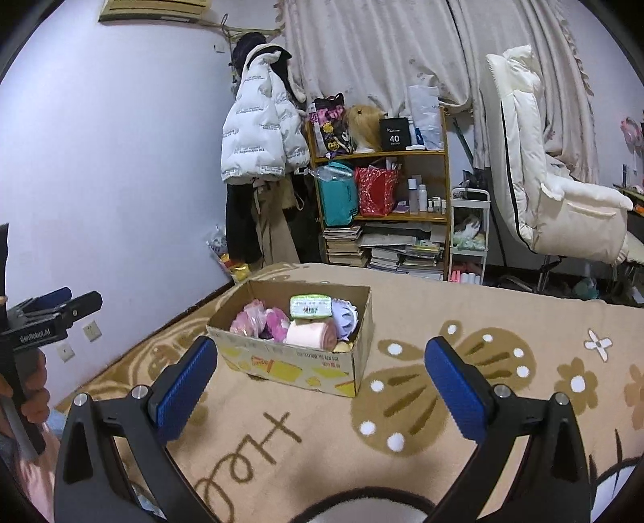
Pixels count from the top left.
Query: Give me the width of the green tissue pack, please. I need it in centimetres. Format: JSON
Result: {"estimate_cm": 3.3}
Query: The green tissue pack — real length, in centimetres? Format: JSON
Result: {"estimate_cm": 5.4}
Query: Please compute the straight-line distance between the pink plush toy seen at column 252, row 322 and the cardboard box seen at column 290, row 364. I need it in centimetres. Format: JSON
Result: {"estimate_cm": 12.2}
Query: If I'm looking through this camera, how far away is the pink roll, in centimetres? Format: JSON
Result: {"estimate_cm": 31.3}
